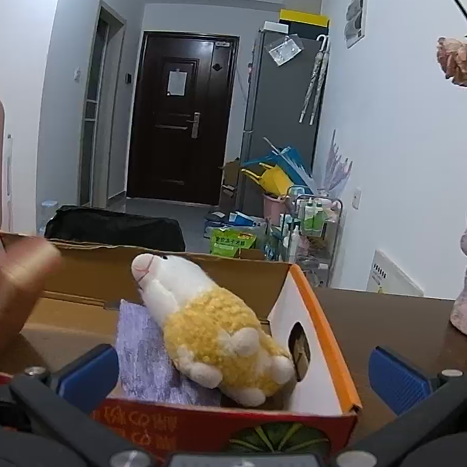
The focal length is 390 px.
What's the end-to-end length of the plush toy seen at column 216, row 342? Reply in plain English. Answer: Around 13.5cm, longest side.
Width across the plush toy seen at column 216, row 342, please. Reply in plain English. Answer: 5.7cm, roughly.
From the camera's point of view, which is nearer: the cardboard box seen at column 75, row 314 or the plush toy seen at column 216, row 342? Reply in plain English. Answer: the plush toy
